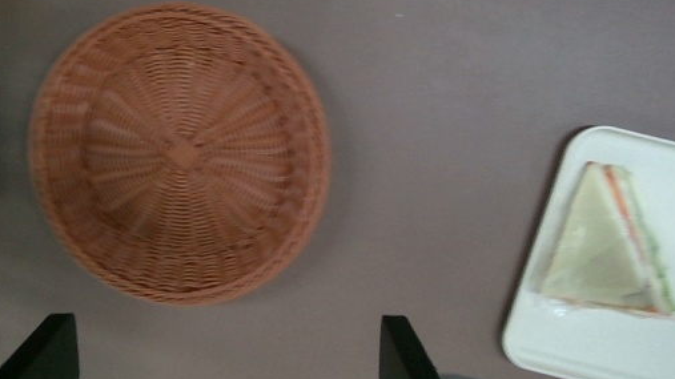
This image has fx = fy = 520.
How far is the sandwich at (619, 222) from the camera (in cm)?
53.9
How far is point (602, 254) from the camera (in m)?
0.524
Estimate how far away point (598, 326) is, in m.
0.536
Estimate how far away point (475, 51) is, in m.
0.508
